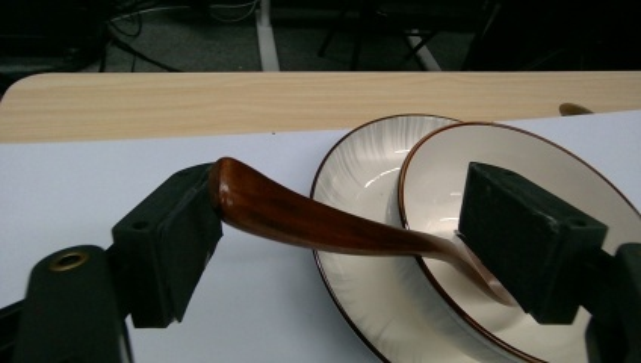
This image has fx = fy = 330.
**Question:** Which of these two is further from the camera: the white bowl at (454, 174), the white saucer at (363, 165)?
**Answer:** the white saucer

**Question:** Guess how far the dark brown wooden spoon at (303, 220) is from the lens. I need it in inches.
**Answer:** 3.1 in

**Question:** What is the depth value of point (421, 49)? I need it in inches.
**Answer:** 60.4 in

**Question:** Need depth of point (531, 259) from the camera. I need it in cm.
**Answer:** 7.9 cm

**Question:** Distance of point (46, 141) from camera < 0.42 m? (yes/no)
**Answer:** yes

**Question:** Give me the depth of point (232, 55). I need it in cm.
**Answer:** 140.3 cm

